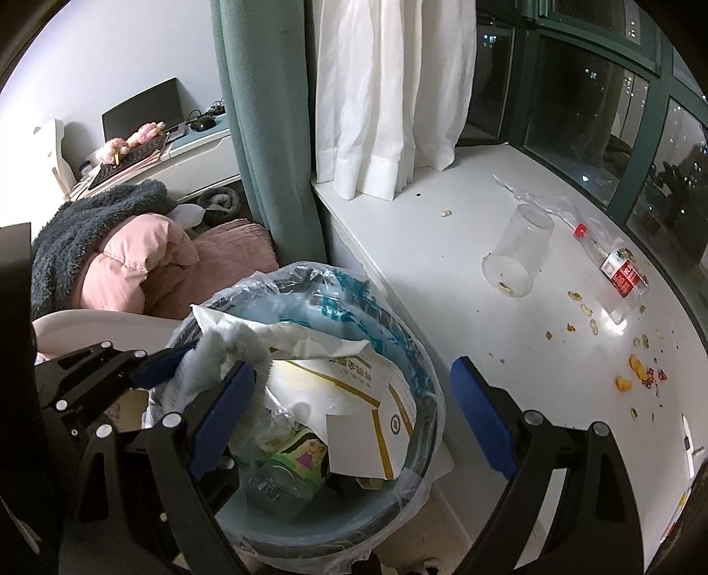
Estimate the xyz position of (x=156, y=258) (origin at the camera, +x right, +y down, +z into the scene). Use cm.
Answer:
(-24.0, -4.3, 27.1)

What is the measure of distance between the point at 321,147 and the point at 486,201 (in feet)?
1.23

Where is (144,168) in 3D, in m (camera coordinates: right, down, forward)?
(-0.487, -0.295, 0.450)

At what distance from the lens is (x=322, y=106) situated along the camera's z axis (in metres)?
0.43

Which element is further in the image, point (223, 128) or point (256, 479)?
point (223, 128)

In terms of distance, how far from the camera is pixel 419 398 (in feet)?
0.61

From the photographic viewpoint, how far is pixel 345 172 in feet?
1.61

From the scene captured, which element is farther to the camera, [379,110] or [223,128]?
[223,128]

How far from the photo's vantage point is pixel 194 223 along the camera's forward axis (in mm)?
445

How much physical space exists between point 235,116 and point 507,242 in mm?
515

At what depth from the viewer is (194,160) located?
20.24 inches

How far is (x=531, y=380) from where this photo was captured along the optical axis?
27.7 centimetres

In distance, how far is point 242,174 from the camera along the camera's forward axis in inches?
20.30

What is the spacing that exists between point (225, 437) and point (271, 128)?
47.8 centimetres

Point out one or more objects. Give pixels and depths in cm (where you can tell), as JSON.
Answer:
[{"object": "clear plastic cup", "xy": [518, 247]}, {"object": "desk", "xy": [176, 146], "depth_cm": 48.9}, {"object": "white curtain", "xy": [389, 89], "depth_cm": 36.2}, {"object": "green curtain", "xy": [270, 132], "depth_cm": 40.4}, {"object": "clear bottle", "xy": [614, 270]}]

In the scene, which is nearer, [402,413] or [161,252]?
[402,413]

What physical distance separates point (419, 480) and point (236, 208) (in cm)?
63.9

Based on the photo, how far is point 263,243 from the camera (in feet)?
1.75
